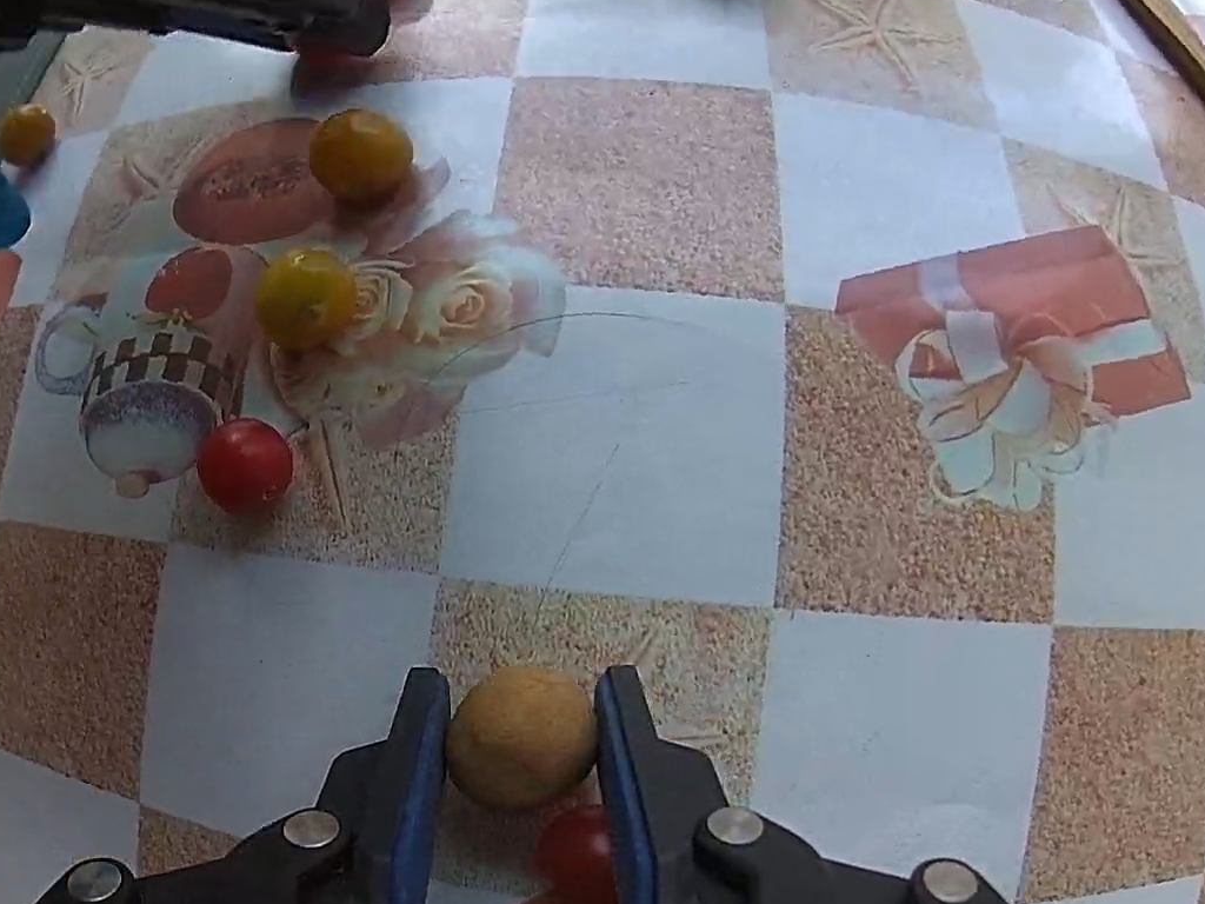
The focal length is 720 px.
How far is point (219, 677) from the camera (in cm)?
14.5
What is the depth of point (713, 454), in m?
0.139
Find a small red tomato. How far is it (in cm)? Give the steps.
Location: (244, 463)
Opposite edges: (211, 499), (278, 432)
Span in the image = sqrt((278 - 211)**2 + (499 - 432)**2) = 95 px
True span ~ 1.9 cm
Depth = focal length * true span / span in the image = 720 * 1.9 / 95 = 14.4 cm
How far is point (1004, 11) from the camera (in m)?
0.149
